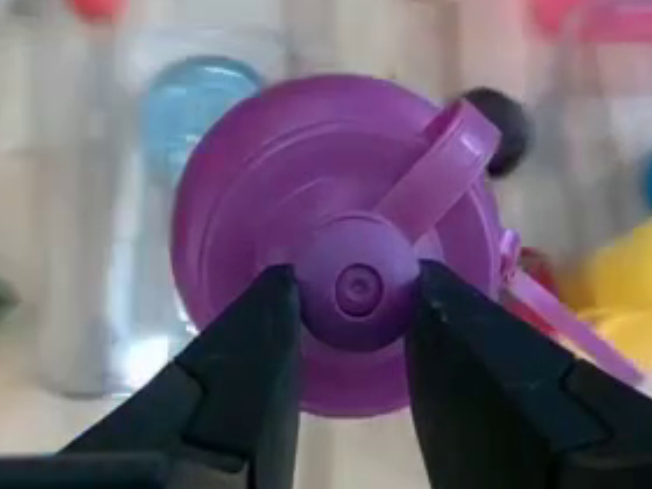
> Which has the lower depth value, pixel (145, 57) or the purple bottle near (334, 241)?
the purple bottle near (334, 241)
> What's the z-distance of pixel (189, 199) from the camera? Round it. Don't use digits.
thirteen centimetres
> How much distance separates the camera from pixel (343, 308)? Round it. Don't use digits.
eleven centimetres
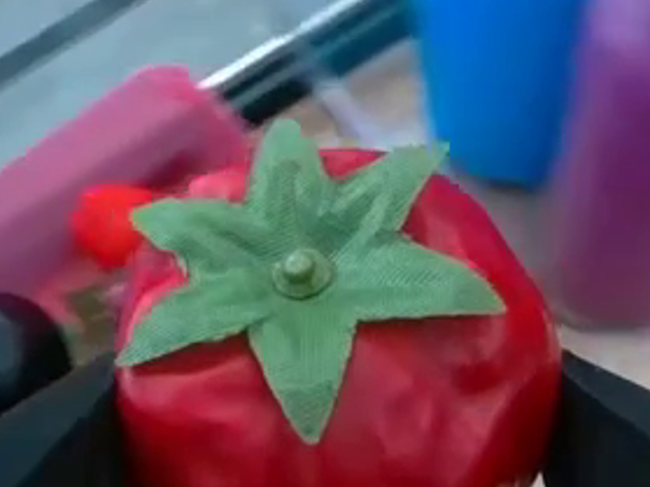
> Which has the lower depth value, the green leaf cap near (331, 380) or pixel (182, 124)?
the green leaf cap near (331, 380)
> What's the z-distance of pixel (397, 311) from the camera? Round it. Don't use digits.
nine centimetres
> How much distance separates the camera from pixel (588, 262)? Round it. Don't use digits.
twenty-six centimetres
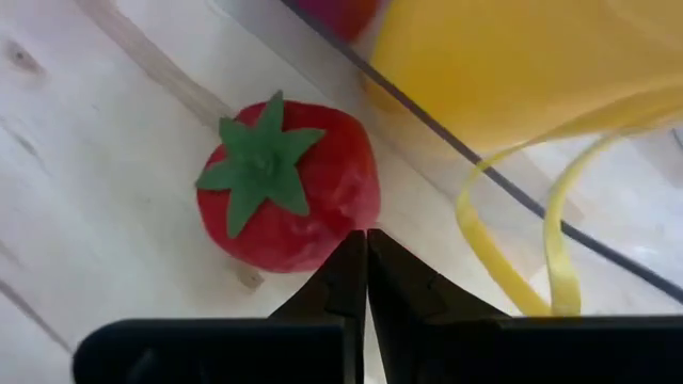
> Which has the lower depth value, pixel (29, 81) or the red toy tomato near (288, 181)?
the red toy tomato near (288, 181)
> What's the z-distance of pixel (542, 312) from the camera? Round it. Don't use digits.
seventeen centimetres
> How much distance separates the camera from pixel (177, 59)? Round it. Don't use digits.
seventeen centimetres
